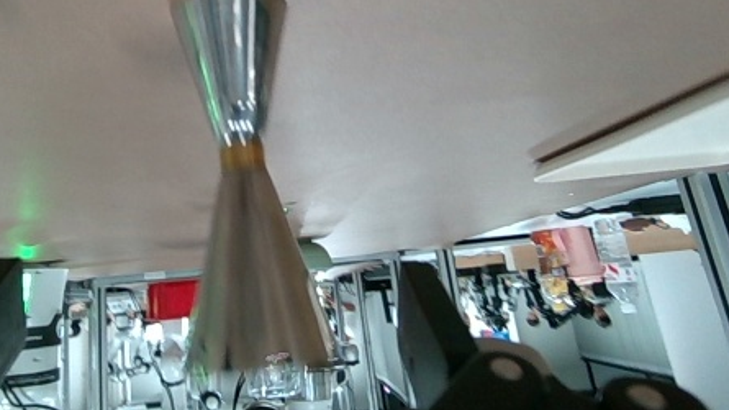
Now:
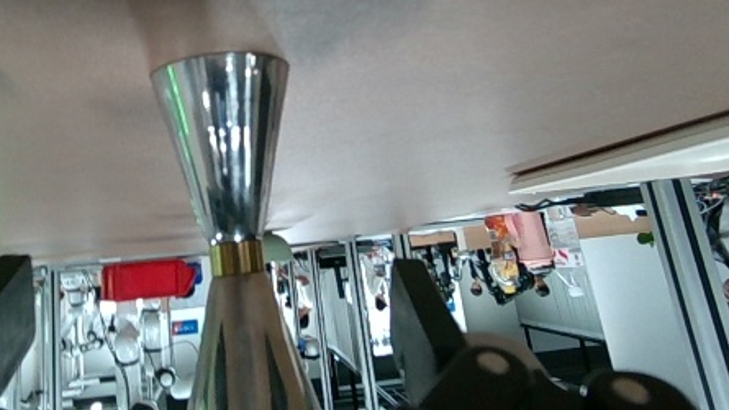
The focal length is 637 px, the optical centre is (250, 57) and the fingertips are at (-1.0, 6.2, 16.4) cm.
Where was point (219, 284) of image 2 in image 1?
[229, 183]
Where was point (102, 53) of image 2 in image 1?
out of view
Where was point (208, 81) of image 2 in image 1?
[217, 8]
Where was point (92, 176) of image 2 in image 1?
[129, 142]
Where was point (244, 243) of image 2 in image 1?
[249, 144]
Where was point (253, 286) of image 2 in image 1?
[258, 189]
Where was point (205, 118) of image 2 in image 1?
[216, 43]
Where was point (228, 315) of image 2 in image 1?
[233, 218]
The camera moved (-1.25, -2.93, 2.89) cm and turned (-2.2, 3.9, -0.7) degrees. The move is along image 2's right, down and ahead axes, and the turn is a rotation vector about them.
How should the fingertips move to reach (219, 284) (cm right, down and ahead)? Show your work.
Match in image 1: (229, 183)
Lens distortion: small
With the camera's turn undone = (229, 183) rotated by (2.2, -3.9, 0.7) degrees = (184, 158)
Parallax in y = 158 - 284 = -126 px
Pixels from centre = 158 - 57 = 101 px
Depth = (focal length * move down - pixels from centre * move ahead) / parallax = (637 * (-2.93) - 101 * 2.89) / (-126) = (-1866.41 - 291.89) / (-126) = -2158.3 / (-126) = 17.1 cm
Right of the camera = (x - centre x) * depth / focal length = (219 - 250) * 17.1 / 637 = -0.8 cm
Down from the camera = (y - centre y) * depth / focal length = (284 - 57) * 17.1 / 637 = 6.1 cm
From the fingertips = (right, down, depth) - fingertips = (-0.8, 6.1, 17.1) - (-1.0, 6.2, 16.4) = (0.2, -0.1, 0.7) cm
Between the fingers? maybe
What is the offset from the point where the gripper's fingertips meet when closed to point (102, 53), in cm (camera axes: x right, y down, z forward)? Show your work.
Match in image 1: out of view, so can't triangulate
Depth ≈ 16.1 cm
Right of the camera = (x - centre x) * depth / focal length = (102 - 250) * 16.1 / 637 = -3.7 cm
Down from the camera = (y - centre y) * depth / focal length = (53 - 57) * 16.1 / 637 = -0.1 cm
From the fingertips = (right, down, depth) - fingertips = (-3.7, -0.1, 16.1) - (-1.0, 6.2, 16.4) = (-2.7, -6.3, -0.3) cm
Between the fingers? no
